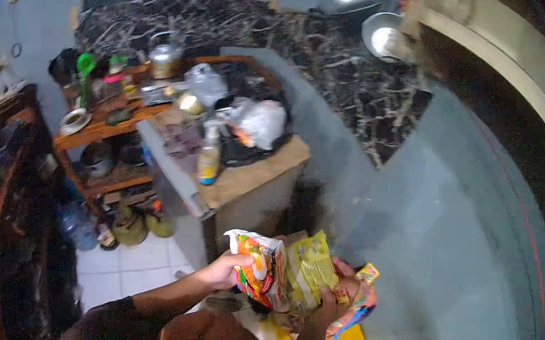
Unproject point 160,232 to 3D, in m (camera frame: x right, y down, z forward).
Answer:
(-0.816, 0.448, 1.365)

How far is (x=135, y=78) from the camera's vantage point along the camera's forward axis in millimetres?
971

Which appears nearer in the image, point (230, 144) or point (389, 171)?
point (230, 144)

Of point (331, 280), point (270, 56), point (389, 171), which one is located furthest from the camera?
point (270, 56)

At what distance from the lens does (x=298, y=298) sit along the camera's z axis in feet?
0.941

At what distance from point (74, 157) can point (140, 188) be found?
1.871 feet

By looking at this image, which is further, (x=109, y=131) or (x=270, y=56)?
(x=270, y=56)

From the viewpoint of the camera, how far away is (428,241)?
2.161 ft

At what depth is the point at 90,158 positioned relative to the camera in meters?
1.073

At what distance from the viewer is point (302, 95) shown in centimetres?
124.4

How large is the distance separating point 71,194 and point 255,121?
1.563 metres

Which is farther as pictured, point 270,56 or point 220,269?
point 270,56

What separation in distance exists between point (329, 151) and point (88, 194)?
164.8 centimetres

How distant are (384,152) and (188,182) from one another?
0.690 m

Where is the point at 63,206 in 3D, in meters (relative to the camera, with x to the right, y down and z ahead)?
(-1.588, 0.243, 1.036)

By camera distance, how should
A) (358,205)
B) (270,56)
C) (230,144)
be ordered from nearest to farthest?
(230,144)
(358,205)
(270,56)

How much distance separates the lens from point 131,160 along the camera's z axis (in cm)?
119.1

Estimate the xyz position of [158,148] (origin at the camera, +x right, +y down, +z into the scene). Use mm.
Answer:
(-350, -71, 599)

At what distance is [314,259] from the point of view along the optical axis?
31.2 centimetres

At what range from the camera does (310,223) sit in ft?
4.243

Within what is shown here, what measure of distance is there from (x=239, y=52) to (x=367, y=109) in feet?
3.825

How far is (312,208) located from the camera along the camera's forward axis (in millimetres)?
1253

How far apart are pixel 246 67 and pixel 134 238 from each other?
5.026ft
